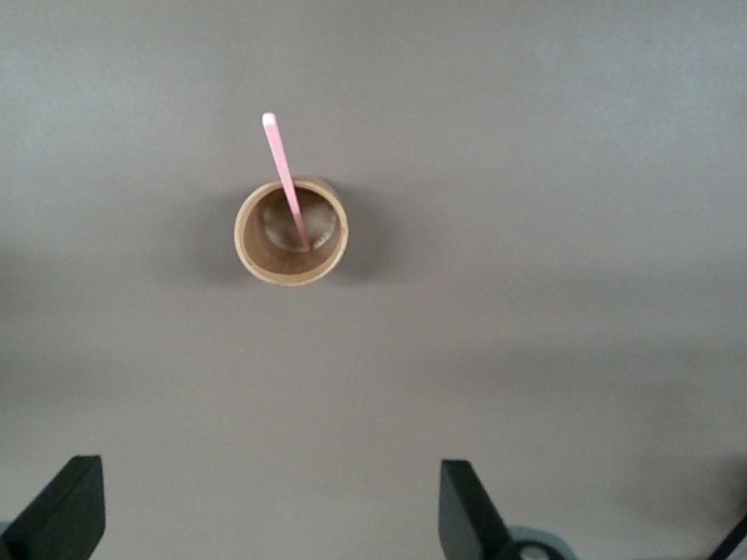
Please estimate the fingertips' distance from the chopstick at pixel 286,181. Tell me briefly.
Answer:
The distance separating the chopstick at pixel 286,181 from the fingertips is 260 millimeters.
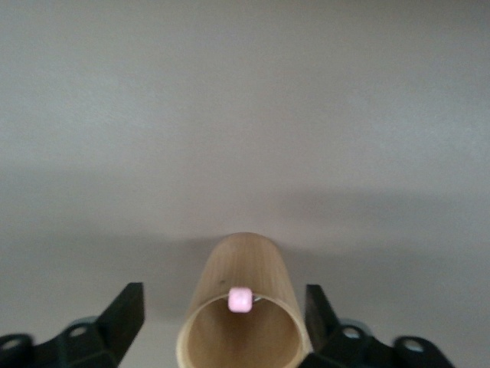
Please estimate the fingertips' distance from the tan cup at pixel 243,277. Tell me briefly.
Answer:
The distance separating the tan cup at pixel 243,277 from the fingertips is 40 millimeters.
